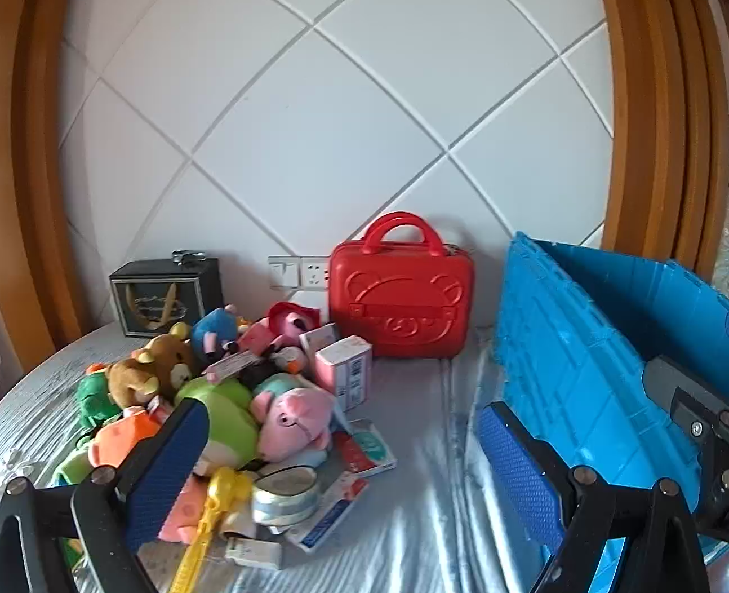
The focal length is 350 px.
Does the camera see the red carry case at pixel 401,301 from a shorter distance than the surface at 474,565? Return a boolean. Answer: False
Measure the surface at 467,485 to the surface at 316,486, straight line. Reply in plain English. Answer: About 22.4 cm apart.
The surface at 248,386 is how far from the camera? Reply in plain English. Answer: Somewhere near 53.1 cm.
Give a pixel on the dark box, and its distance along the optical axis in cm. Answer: 167,293, 71.6 cm
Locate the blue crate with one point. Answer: 585,375
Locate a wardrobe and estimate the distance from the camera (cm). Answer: I can't find the wardrobe in this picture.
